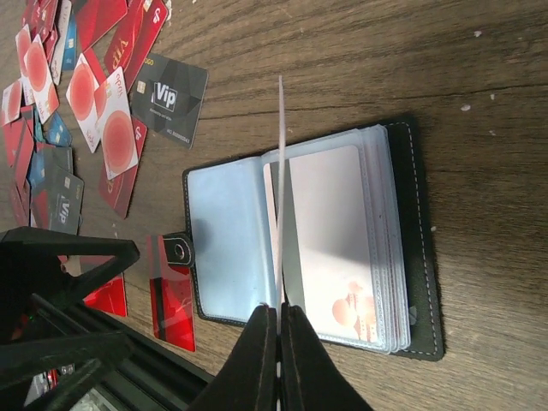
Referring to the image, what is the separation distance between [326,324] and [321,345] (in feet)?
0.307

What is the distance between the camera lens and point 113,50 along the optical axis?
286 millimetres

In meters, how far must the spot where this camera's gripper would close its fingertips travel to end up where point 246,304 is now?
0.104

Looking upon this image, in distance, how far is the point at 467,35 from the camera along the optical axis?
12.7 cm

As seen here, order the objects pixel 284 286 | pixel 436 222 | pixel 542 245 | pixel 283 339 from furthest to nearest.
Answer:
pixel 284 286 → pixel 436 222 → pixel 542 245 → pixel 283 339

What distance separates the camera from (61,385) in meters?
0.164

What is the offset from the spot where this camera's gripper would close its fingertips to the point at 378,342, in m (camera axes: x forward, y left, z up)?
(0.047, -0.044, -0.024)

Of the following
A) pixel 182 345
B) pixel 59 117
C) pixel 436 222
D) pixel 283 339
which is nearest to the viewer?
pixel 283 339

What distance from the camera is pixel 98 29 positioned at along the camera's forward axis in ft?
0.981

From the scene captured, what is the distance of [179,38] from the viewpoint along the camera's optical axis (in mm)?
232

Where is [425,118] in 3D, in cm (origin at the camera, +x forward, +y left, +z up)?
(13.8, -6.4, 3.6)

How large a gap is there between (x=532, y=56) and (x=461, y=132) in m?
0.032

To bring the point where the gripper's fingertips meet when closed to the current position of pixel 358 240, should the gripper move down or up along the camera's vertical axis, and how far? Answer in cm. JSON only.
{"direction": "up", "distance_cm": 1.9}

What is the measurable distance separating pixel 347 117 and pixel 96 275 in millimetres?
199

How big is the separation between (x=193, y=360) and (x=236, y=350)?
20.4 centimetres

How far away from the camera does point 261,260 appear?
0.604 ft

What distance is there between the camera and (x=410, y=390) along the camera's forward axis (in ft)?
0.489

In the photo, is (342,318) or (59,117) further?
(59,117)

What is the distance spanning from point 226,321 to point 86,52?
284 mm

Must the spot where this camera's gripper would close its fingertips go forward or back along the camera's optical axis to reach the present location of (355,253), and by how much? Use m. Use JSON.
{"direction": "forward", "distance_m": 0.051}

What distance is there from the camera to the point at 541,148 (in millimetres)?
116

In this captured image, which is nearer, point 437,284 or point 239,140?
point 437,284

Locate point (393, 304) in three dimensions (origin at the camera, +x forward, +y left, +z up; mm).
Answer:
(139, -51, -41)

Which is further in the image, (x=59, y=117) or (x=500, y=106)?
(x=59, y=117)

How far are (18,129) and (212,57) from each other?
0.367 meters

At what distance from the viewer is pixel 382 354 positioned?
0.512ft

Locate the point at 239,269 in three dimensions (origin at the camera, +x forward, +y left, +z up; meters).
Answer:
(0.196, 0.019, -0.037)
